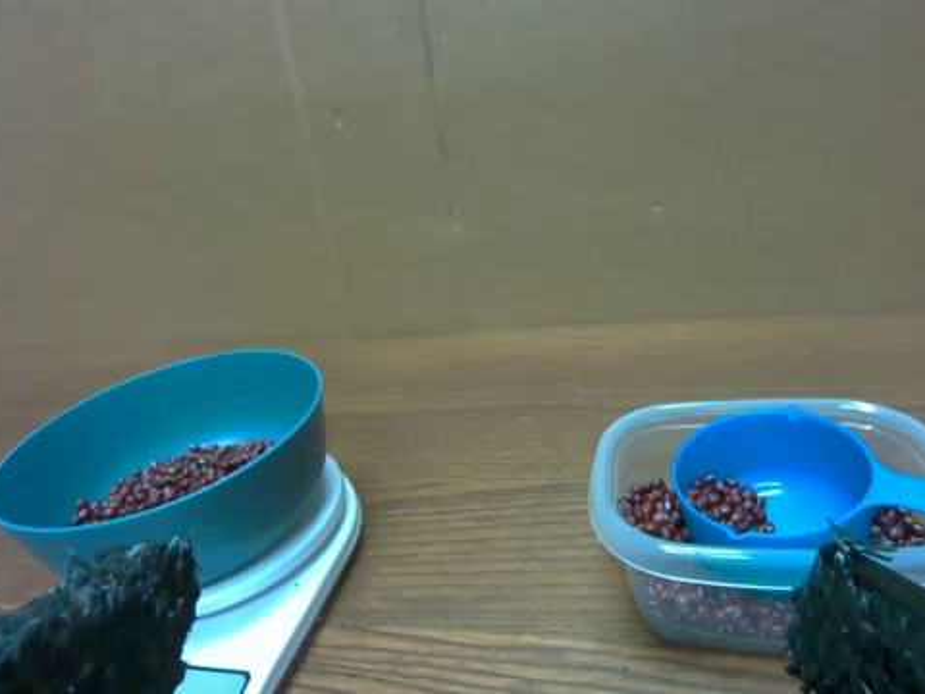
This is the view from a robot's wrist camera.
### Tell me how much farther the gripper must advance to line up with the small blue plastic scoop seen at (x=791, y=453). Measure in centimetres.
approx. 19.6 centimetres

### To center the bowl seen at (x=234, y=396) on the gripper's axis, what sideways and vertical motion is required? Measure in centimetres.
left 18.1 centimetres, then down 13.1 centimetres

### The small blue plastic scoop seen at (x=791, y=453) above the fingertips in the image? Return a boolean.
true

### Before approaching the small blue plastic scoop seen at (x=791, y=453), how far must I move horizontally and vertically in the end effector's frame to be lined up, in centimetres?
right 14.4 centimetres, then down 11.2 centimetres

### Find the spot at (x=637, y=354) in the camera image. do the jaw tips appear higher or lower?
lower

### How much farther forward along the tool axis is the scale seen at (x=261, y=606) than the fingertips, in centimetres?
approx. 15.8 centimetres

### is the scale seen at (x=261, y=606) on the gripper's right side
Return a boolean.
false

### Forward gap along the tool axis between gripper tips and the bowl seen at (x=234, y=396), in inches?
approx. 11.3 inches

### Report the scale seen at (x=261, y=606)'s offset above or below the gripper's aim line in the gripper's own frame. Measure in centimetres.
down 18.0 centimetres

